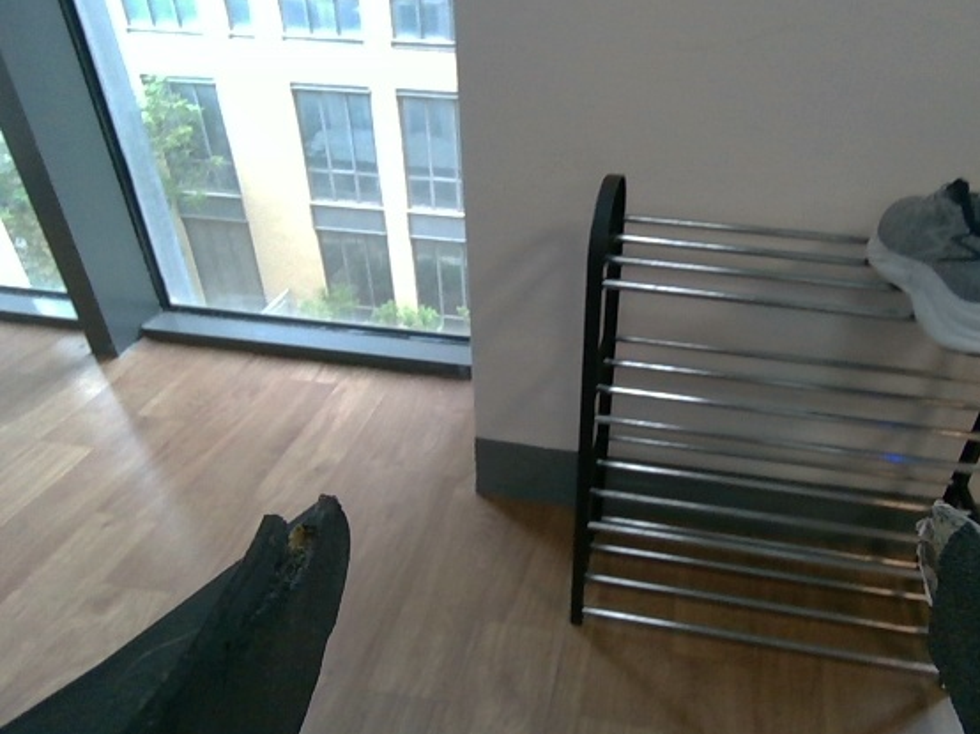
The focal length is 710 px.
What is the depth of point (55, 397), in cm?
132.2
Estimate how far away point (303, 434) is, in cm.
122.6
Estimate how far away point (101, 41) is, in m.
1.251
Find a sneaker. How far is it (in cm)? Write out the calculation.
Location: (964, 253)
Opposite edges: (942, 344), (971, 193)
Size in pixels = sqrt((971 - 942)^2 + (344 - 193)^2) = 154 px
True size ≈ 12.2 cm
Depth = focal length * true size / size in pixels = 710 * 12.2 / 154 = 56.2 cm
